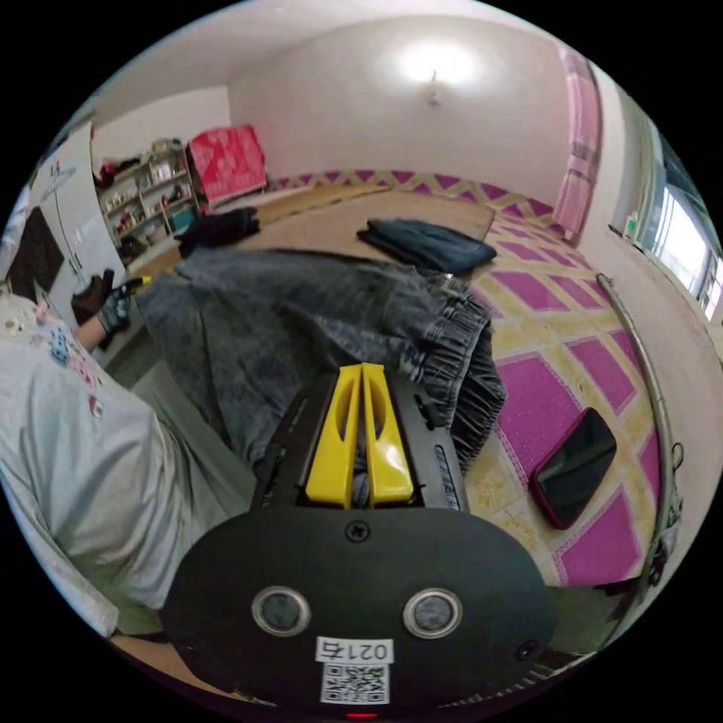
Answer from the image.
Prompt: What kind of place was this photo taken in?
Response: It looks like a room in a home, with pale walls, shelves and a curtained window.

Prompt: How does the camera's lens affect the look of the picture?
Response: It gives a round, fisheye view with curved lines and black corners.

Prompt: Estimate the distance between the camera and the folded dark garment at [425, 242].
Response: 53.0 cm

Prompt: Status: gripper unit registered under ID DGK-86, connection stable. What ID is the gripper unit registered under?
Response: DGK-86

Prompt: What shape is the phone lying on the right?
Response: A rectangle with rounded corners

